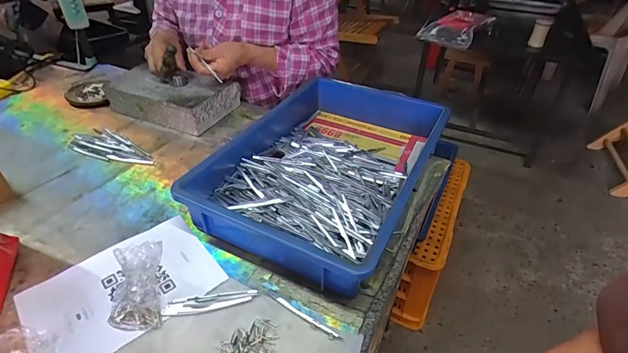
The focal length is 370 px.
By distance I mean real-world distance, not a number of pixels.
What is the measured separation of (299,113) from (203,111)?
0.616 ft

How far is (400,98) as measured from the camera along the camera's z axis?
692 mm

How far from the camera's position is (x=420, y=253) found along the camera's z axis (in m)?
0.863

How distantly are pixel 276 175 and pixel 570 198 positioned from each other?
117.4 cm

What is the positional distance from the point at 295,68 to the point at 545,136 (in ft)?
3.807

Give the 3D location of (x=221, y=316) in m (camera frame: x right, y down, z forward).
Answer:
(-0.108, 0.162, 0.431)

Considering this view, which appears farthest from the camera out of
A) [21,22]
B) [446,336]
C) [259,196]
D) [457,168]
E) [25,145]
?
[21,22]

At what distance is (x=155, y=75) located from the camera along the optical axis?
76.2 cm

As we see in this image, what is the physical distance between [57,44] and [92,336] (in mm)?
1653

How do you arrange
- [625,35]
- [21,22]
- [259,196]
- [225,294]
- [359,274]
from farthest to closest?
[21,22] > [625,35] > [259,196] > [225,294] > [359,274]

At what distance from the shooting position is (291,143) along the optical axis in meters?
0.669

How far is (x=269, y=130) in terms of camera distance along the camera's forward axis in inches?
27.00

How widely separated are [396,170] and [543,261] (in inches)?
30.80

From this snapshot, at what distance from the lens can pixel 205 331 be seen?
0.416m

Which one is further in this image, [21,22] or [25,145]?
[21,22]

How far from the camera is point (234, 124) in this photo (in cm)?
76.6

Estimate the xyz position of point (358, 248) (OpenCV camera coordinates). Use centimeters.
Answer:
(5.8, 9.3, 47.8)

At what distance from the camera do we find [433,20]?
3.946 feet

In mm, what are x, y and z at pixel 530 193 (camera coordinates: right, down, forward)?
(758, 61, 1300)

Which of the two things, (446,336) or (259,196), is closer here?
(259,196)

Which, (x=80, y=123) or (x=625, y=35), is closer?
(x=80, y=123)

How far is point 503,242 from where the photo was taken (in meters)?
1.174

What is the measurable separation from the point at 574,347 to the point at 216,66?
686 mm
